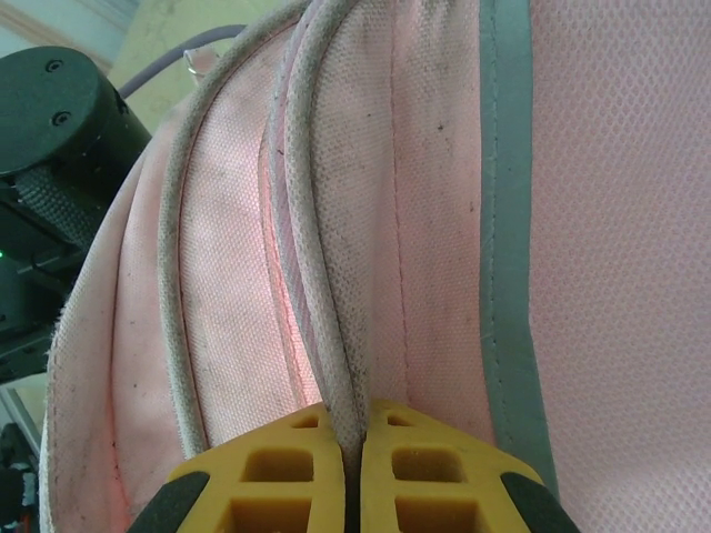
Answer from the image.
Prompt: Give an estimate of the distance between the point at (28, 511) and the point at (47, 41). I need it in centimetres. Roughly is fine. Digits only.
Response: 60

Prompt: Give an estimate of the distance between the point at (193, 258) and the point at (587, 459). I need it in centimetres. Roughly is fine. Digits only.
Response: 10

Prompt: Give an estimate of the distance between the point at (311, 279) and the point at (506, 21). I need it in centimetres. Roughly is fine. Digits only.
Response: 7

